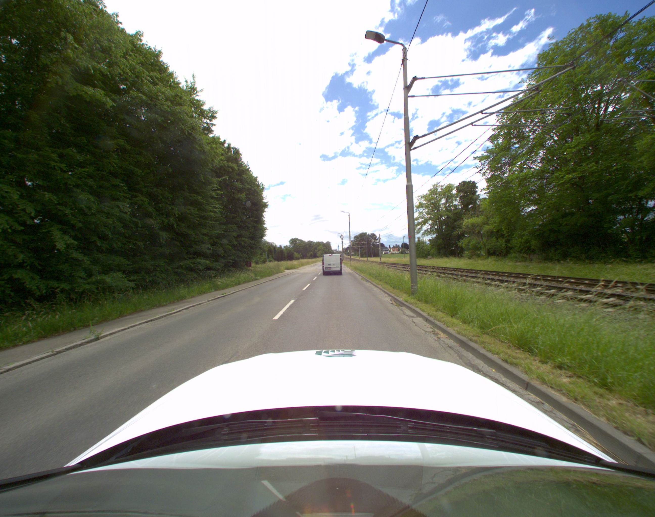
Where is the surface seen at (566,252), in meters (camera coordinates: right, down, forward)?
(21.52, -0.39, 22.48)

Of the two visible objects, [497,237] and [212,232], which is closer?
[212,232]

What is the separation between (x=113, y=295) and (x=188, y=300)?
2.68 m

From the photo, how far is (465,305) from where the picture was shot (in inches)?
227

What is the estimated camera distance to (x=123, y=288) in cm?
955

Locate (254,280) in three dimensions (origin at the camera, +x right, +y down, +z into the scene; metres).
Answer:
(-6.59, 1.95, 20.70)

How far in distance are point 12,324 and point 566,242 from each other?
3354cm

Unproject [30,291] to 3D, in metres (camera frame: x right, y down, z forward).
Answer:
(-9.29, 1.05, 7.55)

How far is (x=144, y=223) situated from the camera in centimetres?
1147

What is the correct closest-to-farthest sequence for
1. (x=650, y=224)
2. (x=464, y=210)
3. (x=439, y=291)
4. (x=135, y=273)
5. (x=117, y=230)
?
(x=439, y=291) < (x=117, y=230) < (x=135, y=273) < (x=650, y=224) < (x=464, y=210)

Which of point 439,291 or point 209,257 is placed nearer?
point 439,291

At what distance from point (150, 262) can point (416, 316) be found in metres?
12.2

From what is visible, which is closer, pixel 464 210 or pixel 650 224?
pixel 650 224

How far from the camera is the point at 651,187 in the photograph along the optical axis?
13670mm

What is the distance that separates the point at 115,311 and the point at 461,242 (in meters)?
43.2

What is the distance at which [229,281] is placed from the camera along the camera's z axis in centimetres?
1630

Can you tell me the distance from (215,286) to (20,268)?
7.25 metres

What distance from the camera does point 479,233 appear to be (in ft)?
130

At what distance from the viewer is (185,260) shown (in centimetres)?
1616

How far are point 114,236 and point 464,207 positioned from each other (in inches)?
1962

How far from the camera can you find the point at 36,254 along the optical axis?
784 cm

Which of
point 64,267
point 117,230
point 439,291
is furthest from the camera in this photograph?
point 117,230

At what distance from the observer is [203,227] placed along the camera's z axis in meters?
16.1
